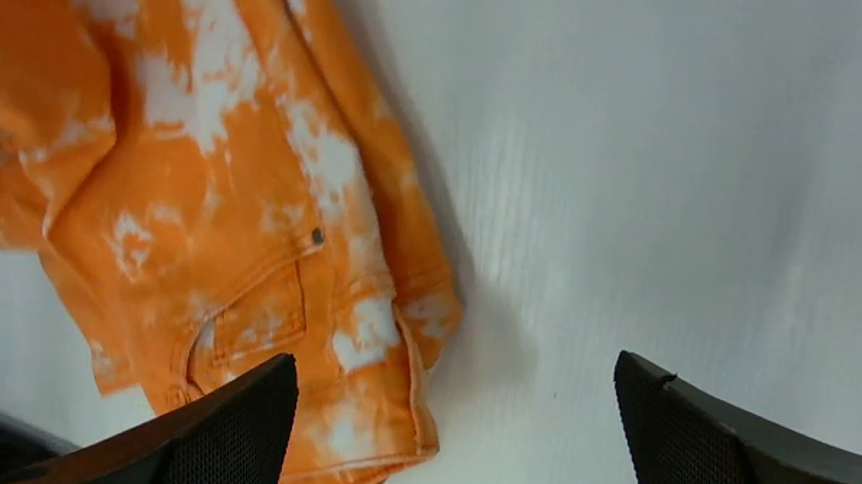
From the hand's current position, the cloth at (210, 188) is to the left.
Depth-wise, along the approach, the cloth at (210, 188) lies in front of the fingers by 5.6 inches.
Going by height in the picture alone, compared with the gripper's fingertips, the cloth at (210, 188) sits higher.
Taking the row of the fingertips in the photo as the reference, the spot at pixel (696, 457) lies below it.
